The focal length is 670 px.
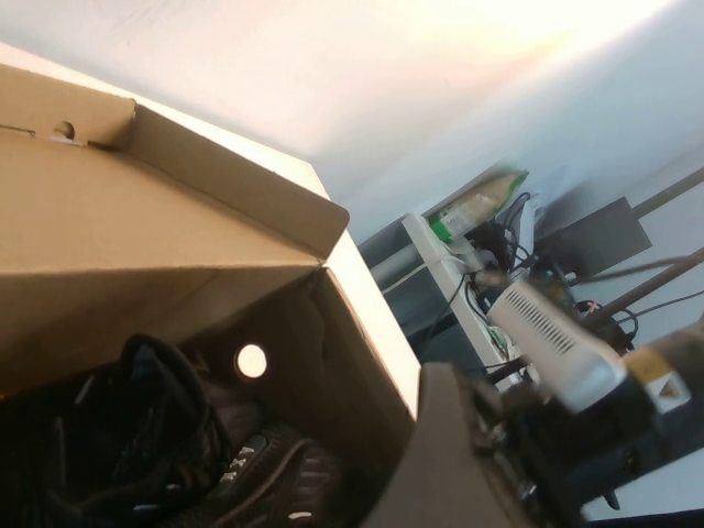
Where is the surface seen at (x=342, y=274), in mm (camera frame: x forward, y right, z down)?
(883, -7, -6)

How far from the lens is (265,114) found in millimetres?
844

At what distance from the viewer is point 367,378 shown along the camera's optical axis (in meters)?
0.47

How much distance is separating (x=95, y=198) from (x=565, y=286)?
6.110ft

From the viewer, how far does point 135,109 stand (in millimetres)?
551

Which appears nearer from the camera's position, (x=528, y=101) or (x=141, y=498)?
(x=141, y=498)

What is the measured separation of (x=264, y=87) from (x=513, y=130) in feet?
2.17

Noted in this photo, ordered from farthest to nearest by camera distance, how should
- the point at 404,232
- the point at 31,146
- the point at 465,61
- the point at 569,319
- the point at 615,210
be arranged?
1. the point at 615,210
2. the point at 404,232
3. the point at 465,61
4. the point at 31,146
5. the point at 569,319

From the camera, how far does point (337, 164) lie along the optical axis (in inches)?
42.03

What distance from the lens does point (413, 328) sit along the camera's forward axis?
7.212 feet

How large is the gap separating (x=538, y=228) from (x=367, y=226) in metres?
0.88

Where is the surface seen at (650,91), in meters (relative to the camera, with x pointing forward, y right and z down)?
(1.487, 0.668, -0.414)

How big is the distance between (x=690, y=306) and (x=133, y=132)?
1923mm

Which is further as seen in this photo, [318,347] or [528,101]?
[528,101]

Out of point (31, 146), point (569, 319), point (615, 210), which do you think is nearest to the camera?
point (569, 319)

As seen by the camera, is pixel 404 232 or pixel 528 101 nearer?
pixel 528 101

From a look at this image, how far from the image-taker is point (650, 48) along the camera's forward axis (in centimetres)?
126.3

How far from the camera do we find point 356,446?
471 millimetres

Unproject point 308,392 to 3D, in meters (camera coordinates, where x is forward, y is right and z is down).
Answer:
(0.486, -0.029, 0.082)

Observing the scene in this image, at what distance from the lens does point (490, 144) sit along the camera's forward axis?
1.31m

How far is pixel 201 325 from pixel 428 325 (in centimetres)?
180.4

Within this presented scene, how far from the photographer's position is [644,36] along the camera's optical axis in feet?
3.92

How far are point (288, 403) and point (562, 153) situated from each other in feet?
4.21
